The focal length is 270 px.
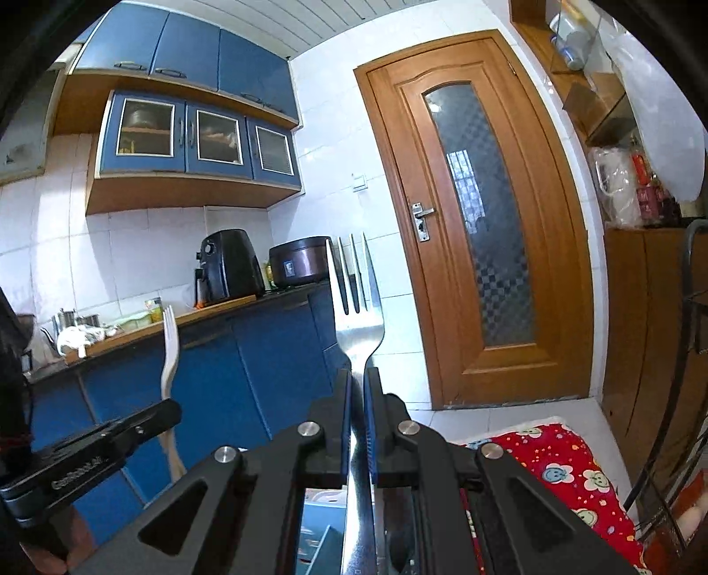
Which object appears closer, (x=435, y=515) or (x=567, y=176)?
(x=435, y=515)

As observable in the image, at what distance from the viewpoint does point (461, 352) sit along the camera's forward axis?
1.23m

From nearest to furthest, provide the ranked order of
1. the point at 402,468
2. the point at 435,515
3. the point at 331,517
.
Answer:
the point at 435,515, the point at 402,468, the point at 331,517

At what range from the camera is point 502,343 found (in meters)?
1.13

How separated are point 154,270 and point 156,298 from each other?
0.14 meters

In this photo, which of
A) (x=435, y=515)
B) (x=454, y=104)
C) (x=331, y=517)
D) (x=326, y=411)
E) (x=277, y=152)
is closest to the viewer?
(x=435, y=515)

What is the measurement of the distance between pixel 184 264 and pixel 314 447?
4.204 ft

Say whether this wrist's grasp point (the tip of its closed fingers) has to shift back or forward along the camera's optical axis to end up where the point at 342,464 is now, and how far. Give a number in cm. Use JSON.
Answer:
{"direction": "back", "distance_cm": 6.5}

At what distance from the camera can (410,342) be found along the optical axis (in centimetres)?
134.4

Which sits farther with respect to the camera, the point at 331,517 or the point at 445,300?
the point at 445,300

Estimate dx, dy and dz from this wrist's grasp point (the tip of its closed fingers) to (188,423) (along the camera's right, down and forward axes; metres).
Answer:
(-0.425, 0.261, 0.422)

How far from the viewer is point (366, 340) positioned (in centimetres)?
12.4

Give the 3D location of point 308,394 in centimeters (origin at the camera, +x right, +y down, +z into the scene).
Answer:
(-17.6, 32.8, 97.4)

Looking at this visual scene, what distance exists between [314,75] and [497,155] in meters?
1.20

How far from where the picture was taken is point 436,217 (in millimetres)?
1143

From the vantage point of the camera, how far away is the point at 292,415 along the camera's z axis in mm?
885

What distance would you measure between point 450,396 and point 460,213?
2.964 ft

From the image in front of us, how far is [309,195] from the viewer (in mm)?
1415

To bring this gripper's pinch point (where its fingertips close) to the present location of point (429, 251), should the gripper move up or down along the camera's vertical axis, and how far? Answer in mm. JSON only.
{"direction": "up", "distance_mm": 290}

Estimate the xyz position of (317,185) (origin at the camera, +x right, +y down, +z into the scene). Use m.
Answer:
(-0.204, -0.672, 1.378)

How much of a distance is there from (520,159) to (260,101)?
1.29m

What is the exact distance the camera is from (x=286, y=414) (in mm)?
865

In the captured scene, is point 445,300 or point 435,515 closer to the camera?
point 435,515

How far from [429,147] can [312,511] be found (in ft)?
4.38

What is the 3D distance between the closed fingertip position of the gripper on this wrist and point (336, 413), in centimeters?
4.7

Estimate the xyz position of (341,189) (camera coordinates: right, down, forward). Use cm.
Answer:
(-6.9, -61.7, 132.4)

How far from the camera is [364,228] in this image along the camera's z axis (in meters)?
1.32
